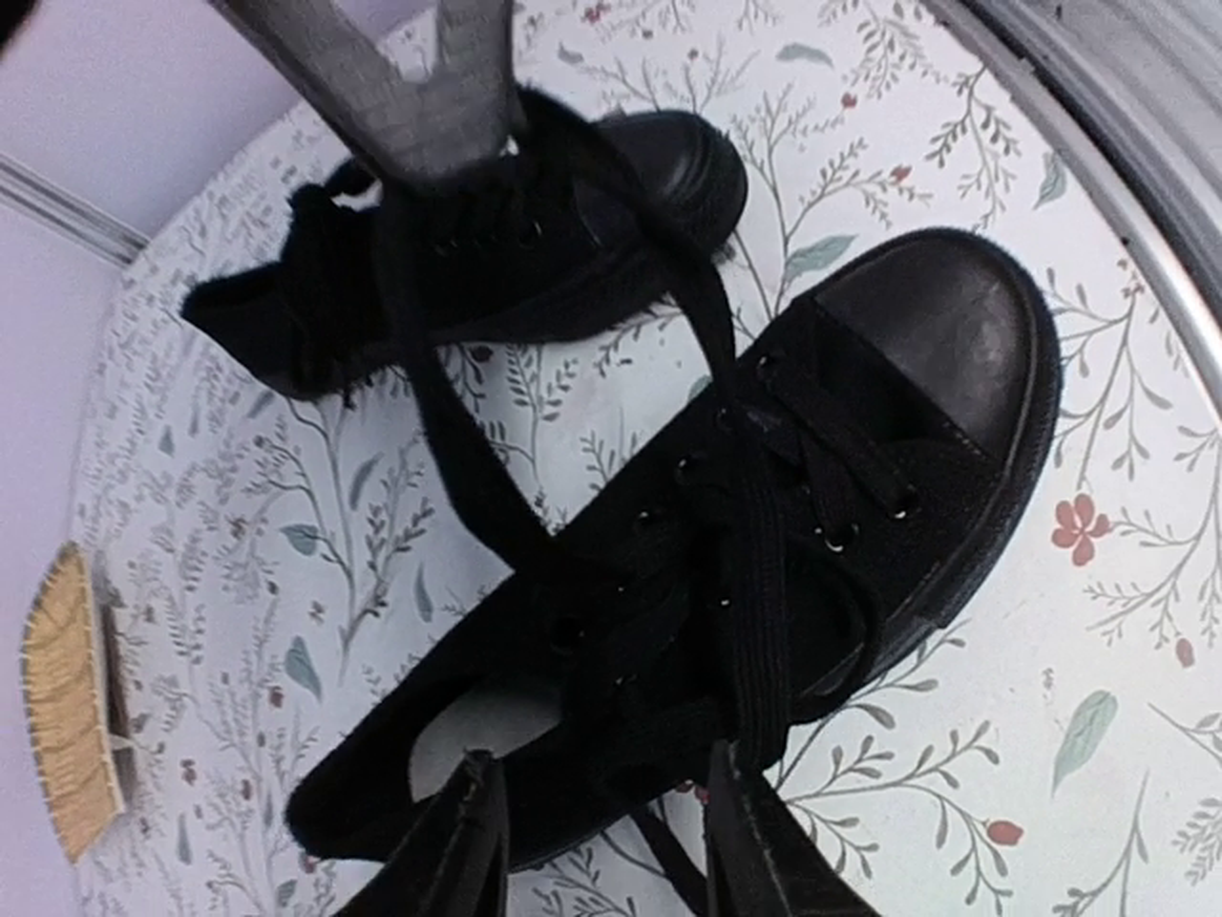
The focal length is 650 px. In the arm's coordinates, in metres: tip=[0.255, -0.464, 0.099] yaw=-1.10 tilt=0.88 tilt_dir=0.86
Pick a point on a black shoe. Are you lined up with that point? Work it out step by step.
Black shoe: pixel (898, 396)
Going straight down, the gripper lands at: (695, 749)
Error right in the image ≈ 0.052 m
Error up in the image ≈ 0.075 m
Image right, in the arm's axes = (cos(yaw), sin(yaw)) = (cos(-1.10), sin(-1.10)) = (0.454, -0.891)
Image up, in the arm's axes = (-sin(yaw), cos(yaw)) = (0.891, 0.454)
Move = error right × image right + error up × image up = 0.052 × (0.454, -0.891) + 0.075 × (0.891, 0.454) = (0.090, -0.012) m
Target = tip + move = (0.255, -0.464) + (0.090, -0.012) = (0.345, -0.476) m
Distance to move = √(0.090² + (-0.012)²) = 0.091 m
Lined up (within 0.02 m)? 0.091 ≥ 0.02, so no
